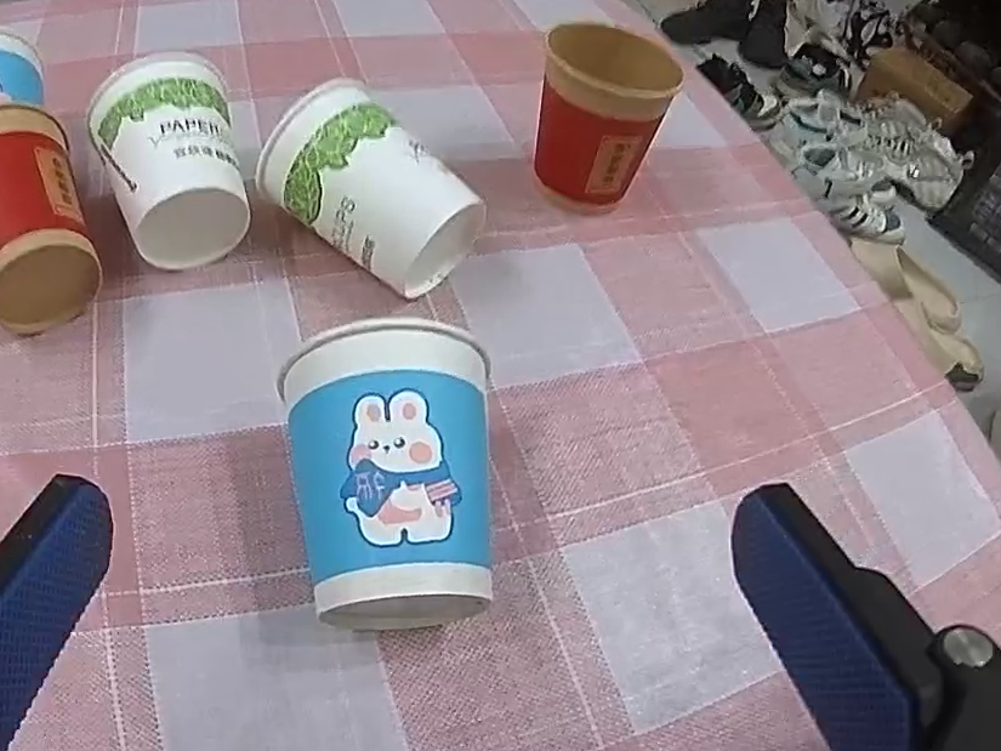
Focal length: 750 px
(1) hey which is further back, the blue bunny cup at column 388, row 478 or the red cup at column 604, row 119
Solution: the red cup
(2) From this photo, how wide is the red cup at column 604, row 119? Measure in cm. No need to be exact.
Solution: around 6 cm
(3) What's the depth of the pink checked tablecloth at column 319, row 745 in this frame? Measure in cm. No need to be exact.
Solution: around 20 cm
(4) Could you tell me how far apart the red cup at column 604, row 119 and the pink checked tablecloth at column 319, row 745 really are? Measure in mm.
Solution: around 294 mm
